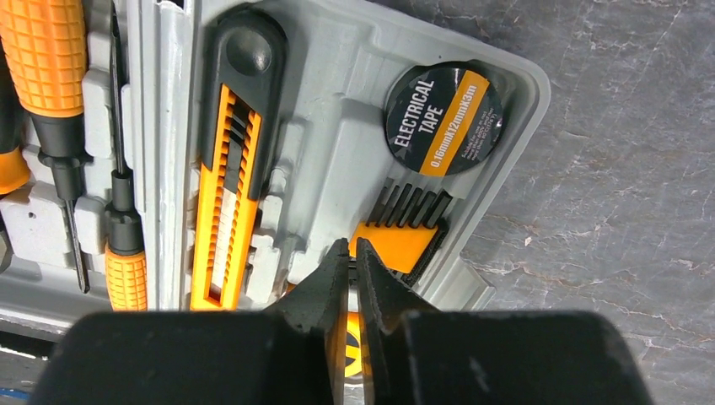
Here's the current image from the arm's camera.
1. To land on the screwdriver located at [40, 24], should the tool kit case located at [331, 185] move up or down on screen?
up
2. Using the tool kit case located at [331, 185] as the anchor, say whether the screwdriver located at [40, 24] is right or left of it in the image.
left
